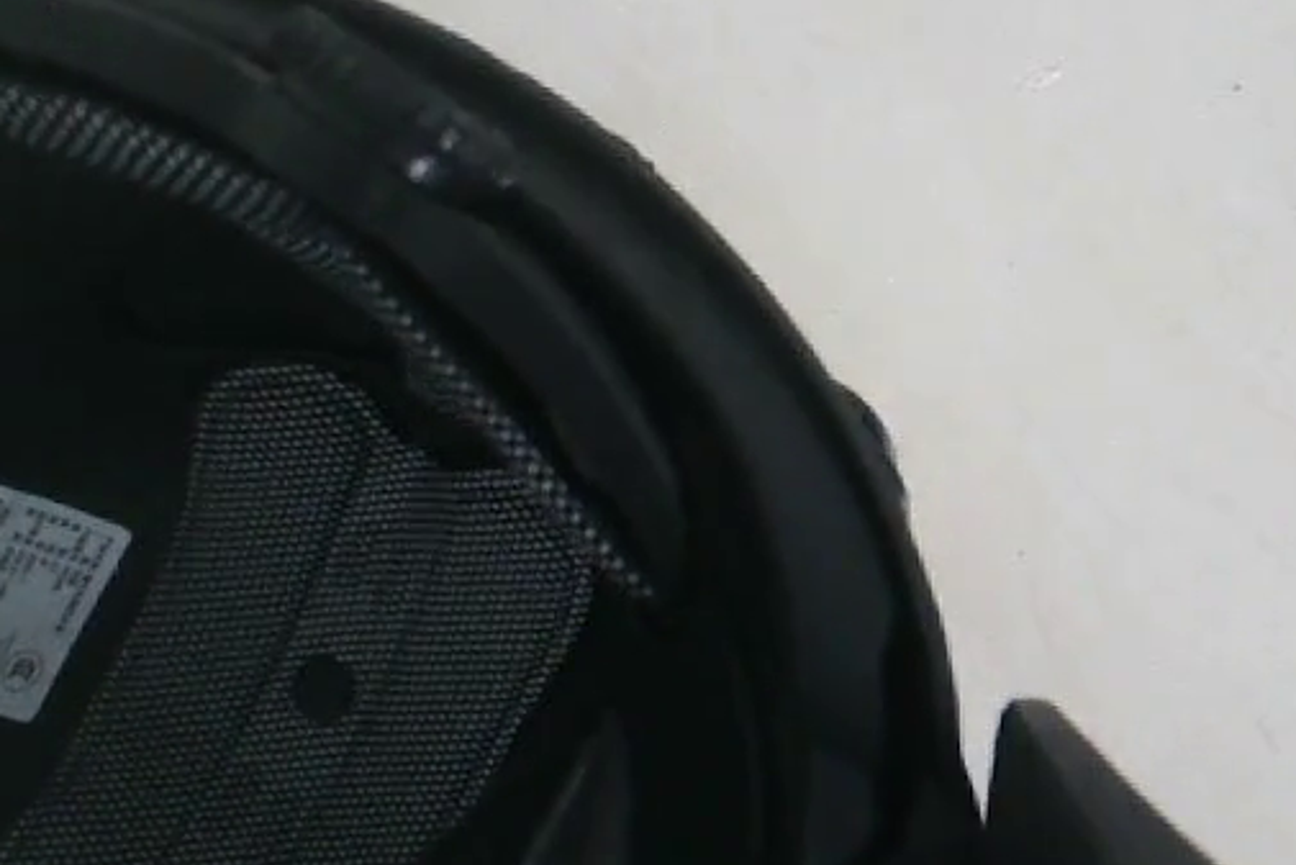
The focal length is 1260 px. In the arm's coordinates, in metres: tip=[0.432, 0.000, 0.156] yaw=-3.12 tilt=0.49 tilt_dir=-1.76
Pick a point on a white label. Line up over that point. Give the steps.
White label: at (50, 601)
Spot straight below the gripper: (715, 682)
Gap right in the image ≈ -0.121 m
Gap up in the image ≈ 0.017 m
Image right, in the arm's axes = (cos(yaw), sin(yaw)) = (cos(-3.12), sin(-3.12)) = (-1.000, -0.022)
Image up, in the arm's axes = (-sin(yaw), cos(yaw)) = (0.022, -1.000)
Move = gap right · image right + gap up · image up = -0.121 · (-1.000, -0.022) + 0.017 · (0.022, -1.000) = (0.121, -0.014) m
Goal = tip + move = (0.432, 0.000) + (0.121, -0.014) = (0.553, -0.014) m
Length of the move = √(0.121² + (-0.014)²) = 0.122 m
Lined up before the move (within 0.02 m)? 0.122 ≥ 0.02, so no
